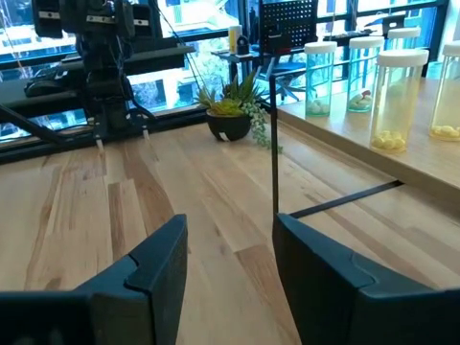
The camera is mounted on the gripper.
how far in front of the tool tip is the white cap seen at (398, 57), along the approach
9.6 centimeters in the pointing direction.
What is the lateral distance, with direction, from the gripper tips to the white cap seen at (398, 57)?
10.1 centimeters right, roughly.
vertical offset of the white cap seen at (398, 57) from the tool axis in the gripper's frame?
5.5 centimeters up relative to the gripper axis.
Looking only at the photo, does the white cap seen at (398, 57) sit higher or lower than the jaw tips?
The white cap seen at (398, 57) is higher in the photo.
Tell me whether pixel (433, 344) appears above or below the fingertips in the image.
In the image, pixel (433, 344) is below the fingertips.
